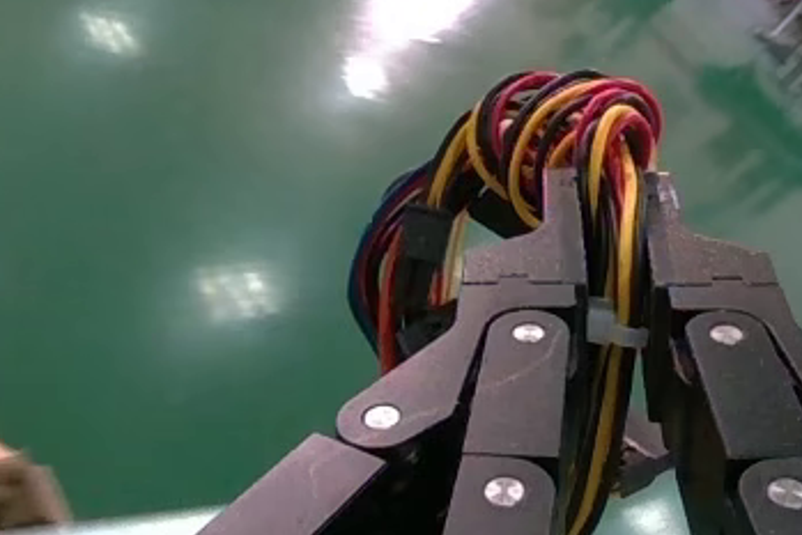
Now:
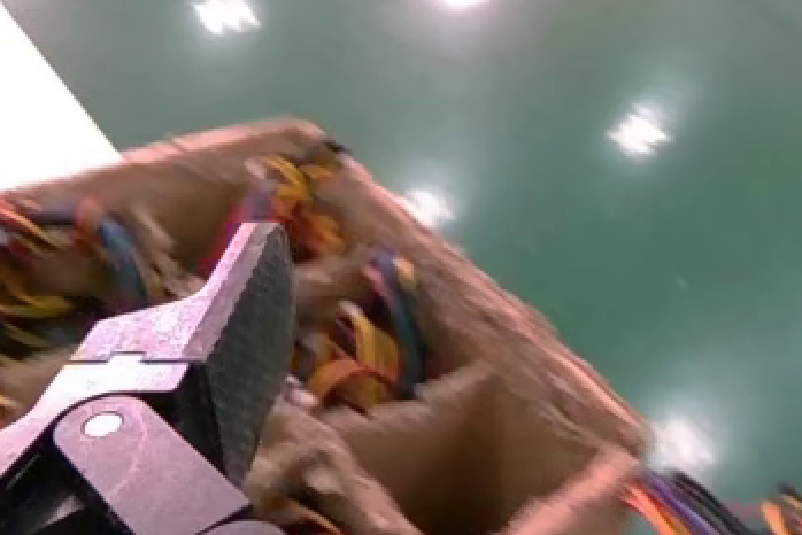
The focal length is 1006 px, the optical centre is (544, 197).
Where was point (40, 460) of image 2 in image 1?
on the gripper
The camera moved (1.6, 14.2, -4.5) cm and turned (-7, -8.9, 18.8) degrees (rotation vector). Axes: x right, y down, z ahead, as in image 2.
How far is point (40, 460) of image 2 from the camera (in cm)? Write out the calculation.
Same point in image 1: it moves with the camera, so can't triangulate
Depth by eye: about 9.9 cm
